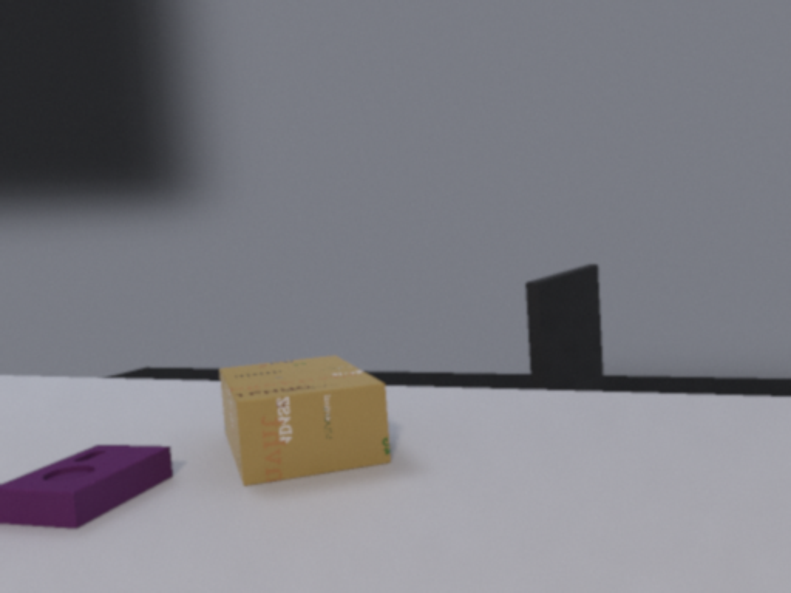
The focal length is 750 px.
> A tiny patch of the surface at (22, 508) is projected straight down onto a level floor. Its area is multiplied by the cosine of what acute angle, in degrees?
90
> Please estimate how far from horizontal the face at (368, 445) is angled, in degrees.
90
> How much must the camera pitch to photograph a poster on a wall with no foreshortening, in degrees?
4
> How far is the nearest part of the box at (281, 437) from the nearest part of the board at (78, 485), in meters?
0.04
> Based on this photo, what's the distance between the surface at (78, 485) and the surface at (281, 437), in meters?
0.11
